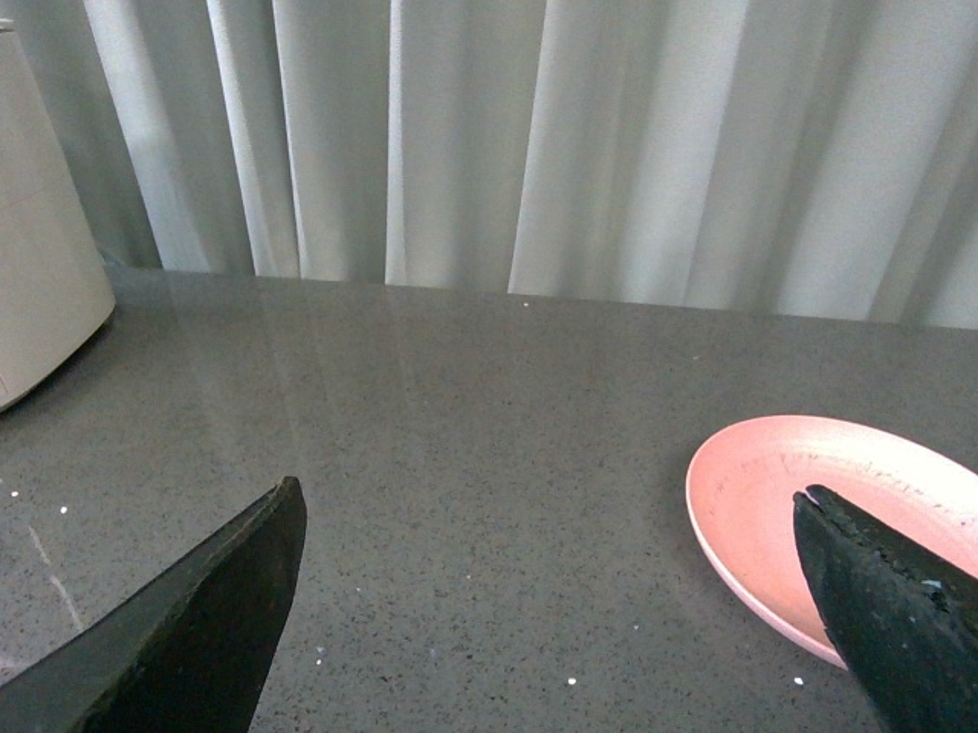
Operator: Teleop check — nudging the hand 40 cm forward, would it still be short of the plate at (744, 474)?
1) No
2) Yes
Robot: 1) No
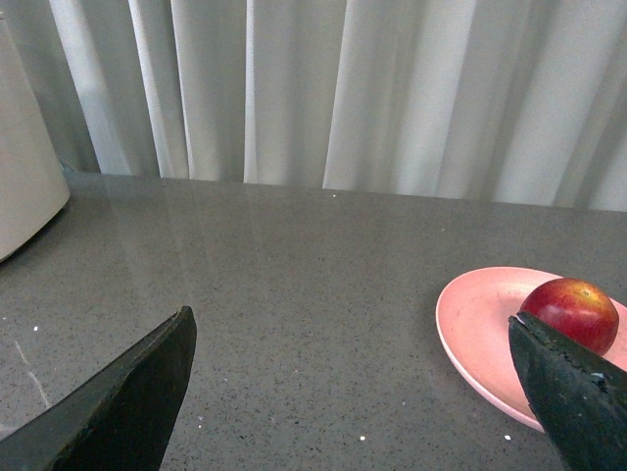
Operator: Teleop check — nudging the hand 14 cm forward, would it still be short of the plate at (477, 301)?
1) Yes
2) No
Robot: 1) Yes
